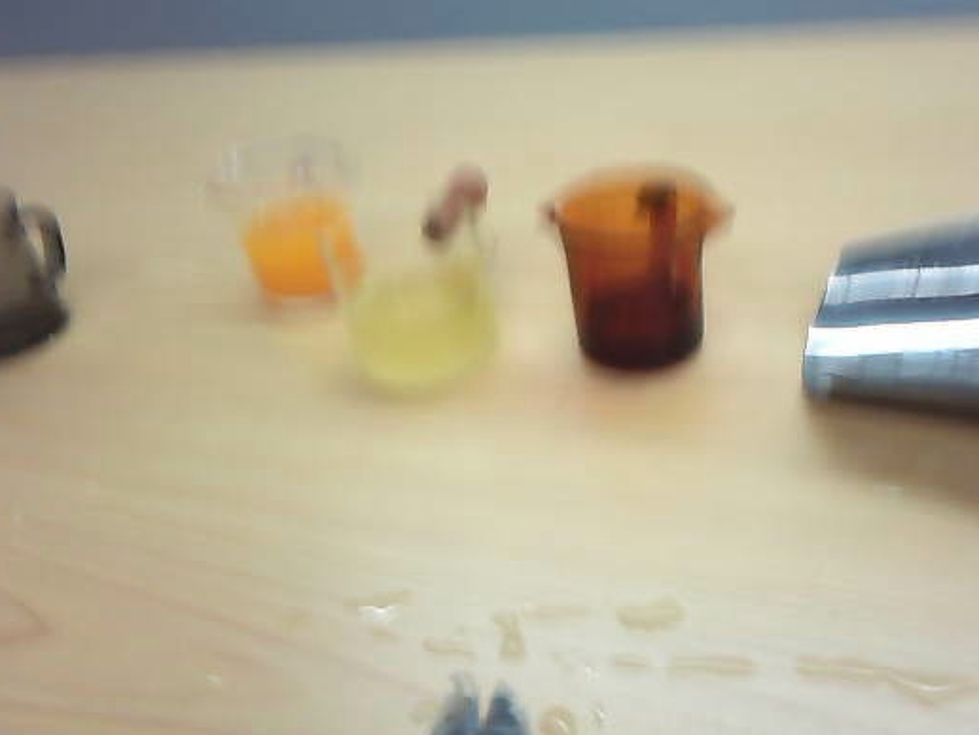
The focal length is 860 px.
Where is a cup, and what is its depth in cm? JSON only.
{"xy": [623, 288], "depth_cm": 30.2}
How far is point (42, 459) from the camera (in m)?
0.327
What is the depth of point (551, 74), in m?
0.626
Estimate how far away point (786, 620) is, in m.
0.230
